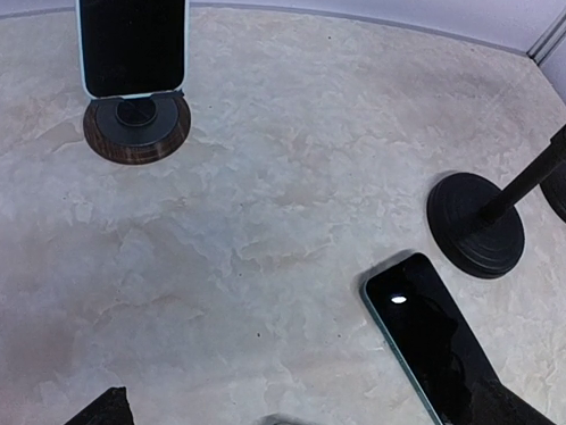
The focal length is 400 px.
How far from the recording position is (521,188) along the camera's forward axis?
311mm

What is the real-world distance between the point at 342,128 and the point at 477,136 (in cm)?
19.0

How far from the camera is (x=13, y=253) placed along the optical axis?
0.242m

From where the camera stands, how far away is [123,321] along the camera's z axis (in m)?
0.244

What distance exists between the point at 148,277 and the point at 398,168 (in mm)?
250

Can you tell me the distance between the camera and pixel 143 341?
241mm

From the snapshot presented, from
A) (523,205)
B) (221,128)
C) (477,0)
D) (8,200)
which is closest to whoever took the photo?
(8,200)

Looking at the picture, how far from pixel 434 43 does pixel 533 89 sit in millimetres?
212

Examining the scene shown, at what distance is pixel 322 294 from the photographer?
0.291 metres

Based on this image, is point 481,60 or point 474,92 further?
point 481,60

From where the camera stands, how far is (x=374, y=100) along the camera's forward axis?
0.421 meters

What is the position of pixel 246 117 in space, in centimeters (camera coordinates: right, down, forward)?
(-3.4, -8.6, 35.8)

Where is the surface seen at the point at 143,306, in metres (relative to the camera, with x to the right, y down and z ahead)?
(-0.093, 0.062, 0.253)

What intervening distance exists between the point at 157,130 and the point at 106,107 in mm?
51

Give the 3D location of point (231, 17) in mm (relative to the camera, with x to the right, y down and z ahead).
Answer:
(-62, -228, 432)

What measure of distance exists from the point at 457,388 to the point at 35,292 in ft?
1.035

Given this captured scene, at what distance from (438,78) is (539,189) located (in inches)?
7.71

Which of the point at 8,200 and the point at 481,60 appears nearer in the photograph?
the point at 8,200

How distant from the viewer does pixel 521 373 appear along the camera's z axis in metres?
0.297

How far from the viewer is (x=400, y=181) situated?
370 millimetres

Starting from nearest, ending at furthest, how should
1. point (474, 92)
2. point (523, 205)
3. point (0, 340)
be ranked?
1. point (0, 340)
2. point (523, 205)
3. point (474, 92)

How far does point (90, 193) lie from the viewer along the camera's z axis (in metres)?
0.281

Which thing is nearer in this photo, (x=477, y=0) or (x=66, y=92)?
(x=66, y=92)
